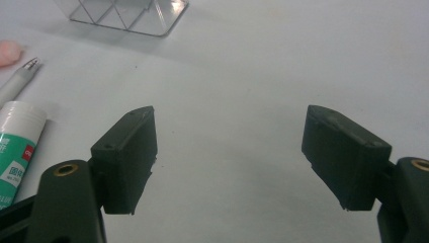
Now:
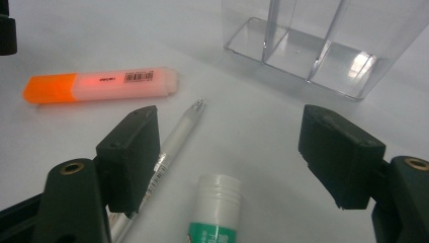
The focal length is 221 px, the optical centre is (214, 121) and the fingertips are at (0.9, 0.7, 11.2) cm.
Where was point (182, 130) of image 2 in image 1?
[13, 84]
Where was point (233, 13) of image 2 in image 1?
out of view
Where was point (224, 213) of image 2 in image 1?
[12, 125]
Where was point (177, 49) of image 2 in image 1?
[29, 27]
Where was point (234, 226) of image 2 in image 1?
[24, 134]
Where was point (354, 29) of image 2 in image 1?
out of view
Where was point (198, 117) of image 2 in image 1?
[32, 75]
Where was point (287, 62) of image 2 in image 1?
[116, 20]
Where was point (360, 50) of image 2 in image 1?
out of view
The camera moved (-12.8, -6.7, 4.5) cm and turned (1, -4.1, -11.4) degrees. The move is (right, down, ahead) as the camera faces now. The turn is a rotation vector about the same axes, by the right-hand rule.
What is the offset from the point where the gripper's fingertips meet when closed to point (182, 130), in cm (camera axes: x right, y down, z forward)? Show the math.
In image 1: (13, 84)
Lens distortion: small
With the camera's turn undone = (13, 84) rotated by (-1, 4.1, 11.4) degrees = (51, 55)
Shift in x = 51 − 182 = -131 px
Pixels from centre = 51 − 214 = -163 px
Depth = (focal length × move right − pixels from centre × move ahead) ÷ shift = (221 × (-12.8) − (-163) × 4.5) ÷ (-131) = (-2828.8 − (-733.5)) ÷ (-131) = -2095.3 ÷ (-131) = 16.0 cm
Right of the camera = (x − centre x) × depth ÷ focal length = (182 − 214) × 16.0 ÷ 221 = -2.3 cm
Down from the camera = (y − centre y) × depth ÷ focal length = (130 − 121) × 16.0 ÷ 221 = 0.7 cm
From the fingertips = (right, down, depth) − fingertips = (-2.3, 0.7, 16.0) − (0.9, 0.7, 11.2) = (-3.2, 0.0, 4.8) cm
Between the fingers? no
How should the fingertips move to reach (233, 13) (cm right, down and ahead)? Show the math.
In image 1: out of view, so can't triangulate
Depth by eye ≈ 17.2 cm
Right of the camera = (x − centre x) × depth ÷ focal length = (233 − 214) × 17.2 ÷ 221 = 1.5 cm
Down from the camera = (y − centre y) × depth ÷ focal length = (13 − 121) × 17.2 ÷ 221 = -8.4 cm
From the fingertips = (right, down, depth) − fingertips = (1.5, -8.4, 17.2) − (0.9, 0.7, 11.2) = (0.6, -9.1, 6.0) cm
Between the fingers? no
